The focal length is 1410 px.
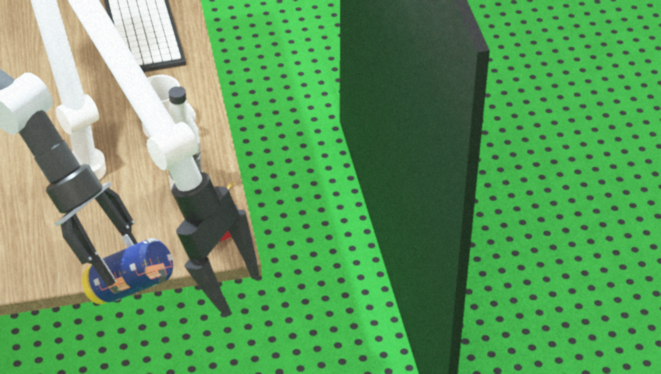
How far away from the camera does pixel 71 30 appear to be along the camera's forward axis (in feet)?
9.54

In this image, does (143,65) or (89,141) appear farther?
(143,65)

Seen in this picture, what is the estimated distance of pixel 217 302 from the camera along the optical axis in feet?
7.23

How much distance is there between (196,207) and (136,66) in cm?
23.2

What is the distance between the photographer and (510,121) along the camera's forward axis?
3.65 meters

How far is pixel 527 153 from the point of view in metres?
3.57

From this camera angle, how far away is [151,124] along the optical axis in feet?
6.87

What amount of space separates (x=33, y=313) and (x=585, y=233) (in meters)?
1.31

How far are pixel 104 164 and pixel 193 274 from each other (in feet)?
1.65

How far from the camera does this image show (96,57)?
9.338 ft

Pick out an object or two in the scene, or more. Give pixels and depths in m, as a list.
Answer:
- keyboard (147, 32): 2.876 m

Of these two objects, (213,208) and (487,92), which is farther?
(487,92)

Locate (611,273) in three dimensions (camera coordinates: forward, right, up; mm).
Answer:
(3278, 654, -200)

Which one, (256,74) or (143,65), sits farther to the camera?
(256,74)

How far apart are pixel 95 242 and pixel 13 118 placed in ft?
2.07

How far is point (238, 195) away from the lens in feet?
8.41

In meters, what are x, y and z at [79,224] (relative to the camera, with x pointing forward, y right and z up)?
(1.916, -0.341, -0.051)

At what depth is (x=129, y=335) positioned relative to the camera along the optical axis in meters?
3.15
